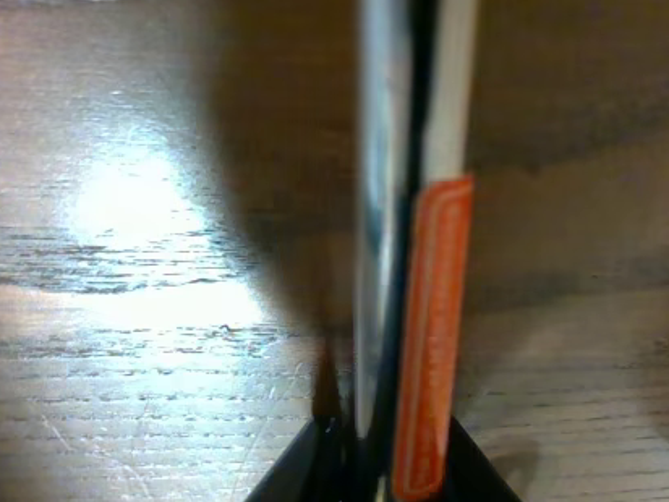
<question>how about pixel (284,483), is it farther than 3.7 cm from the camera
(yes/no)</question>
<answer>yes</answer>
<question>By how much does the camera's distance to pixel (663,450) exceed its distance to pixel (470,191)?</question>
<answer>around 3.1 cm</answer>
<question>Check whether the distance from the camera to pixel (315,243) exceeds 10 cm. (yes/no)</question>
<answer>no</answer>
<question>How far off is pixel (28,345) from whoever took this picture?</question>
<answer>around 8.5 cm</answer>
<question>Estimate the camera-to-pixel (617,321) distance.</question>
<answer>around 8.0 cm</answer>
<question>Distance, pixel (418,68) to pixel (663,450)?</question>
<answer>around 9.1 cm</answer>
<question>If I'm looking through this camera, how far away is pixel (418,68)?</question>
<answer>around 5.9 cm</answer>
